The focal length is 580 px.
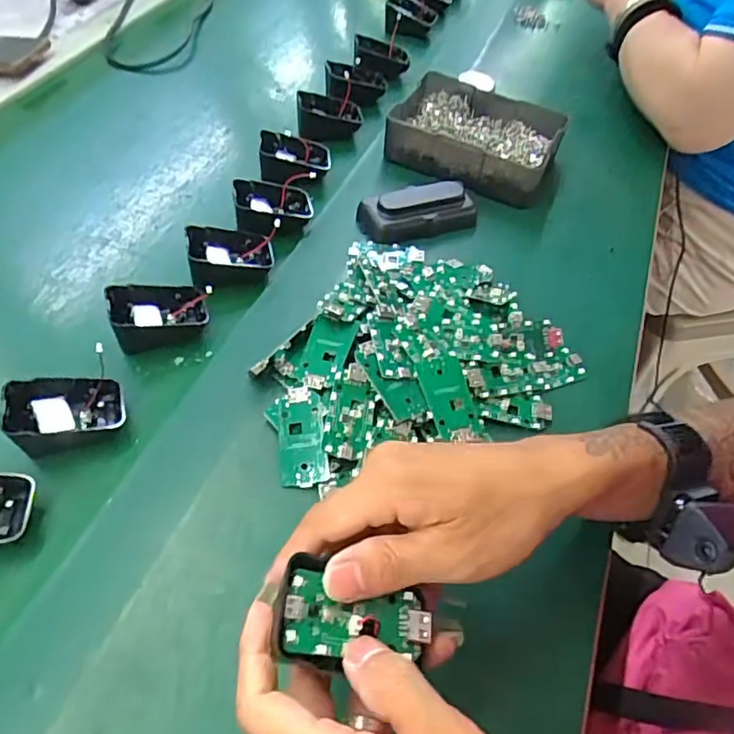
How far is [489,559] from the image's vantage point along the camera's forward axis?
0.818 feet

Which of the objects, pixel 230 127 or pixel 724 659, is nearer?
pixel 724 659

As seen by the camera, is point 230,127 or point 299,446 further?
point 230,127

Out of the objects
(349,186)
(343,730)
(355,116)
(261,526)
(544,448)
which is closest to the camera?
(343,730)

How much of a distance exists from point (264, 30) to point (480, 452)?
2.323 feet

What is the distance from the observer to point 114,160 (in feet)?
1.947

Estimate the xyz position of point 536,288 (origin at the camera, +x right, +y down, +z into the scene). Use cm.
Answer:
(14.2, -6.5, 48.5)

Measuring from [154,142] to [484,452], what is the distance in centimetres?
51.9

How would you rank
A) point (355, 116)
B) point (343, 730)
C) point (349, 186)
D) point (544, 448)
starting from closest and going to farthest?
point (343, 730), point (544, 448), point (349, 186), point (355, 116)

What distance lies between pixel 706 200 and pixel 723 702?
60.1 centimetres

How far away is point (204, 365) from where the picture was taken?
0.436 m

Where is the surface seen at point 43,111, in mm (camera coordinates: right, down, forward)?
(-376, -297, 675)

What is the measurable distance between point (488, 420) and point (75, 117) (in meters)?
0.595

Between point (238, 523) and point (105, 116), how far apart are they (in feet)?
1.726

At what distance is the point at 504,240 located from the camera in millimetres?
535

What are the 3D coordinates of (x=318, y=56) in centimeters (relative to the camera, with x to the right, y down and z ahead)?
(-6.4, -40.8, 76.3)

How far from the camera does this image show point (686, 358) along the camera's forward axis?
2.896 ft

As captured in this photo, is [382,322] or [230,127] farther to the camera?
[230,127]

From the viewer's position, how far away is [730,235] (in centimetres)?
74.4

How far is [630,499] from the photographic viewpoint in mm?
313

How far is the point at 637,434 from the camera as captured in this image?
1.038ft

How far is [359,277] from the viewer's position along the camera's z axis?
1.525 ft

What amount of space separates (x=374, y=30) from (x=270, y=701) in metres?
1.218
